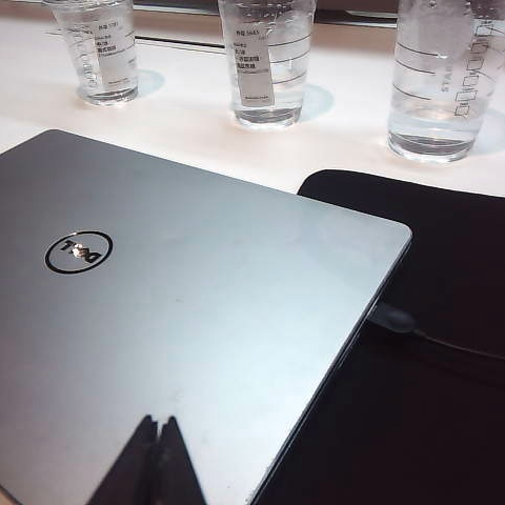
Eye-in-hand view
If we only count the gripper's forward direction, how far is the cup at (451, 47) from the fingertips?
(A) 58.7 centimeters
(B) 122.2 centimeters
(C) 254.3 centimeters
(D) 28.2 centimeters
(D)
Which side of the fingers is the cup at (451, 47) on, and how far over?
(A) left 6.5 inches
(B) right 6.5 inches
(B)
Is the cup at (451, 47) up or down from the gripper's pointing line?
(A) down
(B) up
(B)
